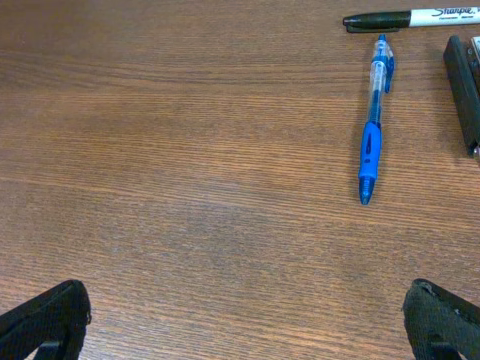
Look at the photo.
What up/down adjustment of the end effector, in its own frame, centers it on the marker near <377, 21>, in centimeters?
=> 7.3 centimeters up.
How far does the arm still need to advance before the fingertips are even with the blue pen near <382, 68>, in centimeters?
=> Roughly 17.4 centimeters.
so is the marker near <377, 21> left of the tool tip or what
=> No.
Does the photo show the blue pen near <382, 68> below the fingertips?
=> No.
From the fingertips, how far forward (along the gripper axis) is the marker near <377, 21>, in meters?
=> Roughly 0.216 meters.
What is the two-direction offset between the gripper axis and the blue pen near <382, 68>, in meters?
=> 0.095 meters to the right, 0.043 meters up.
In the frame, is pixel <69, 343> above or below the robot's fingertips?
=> Below.
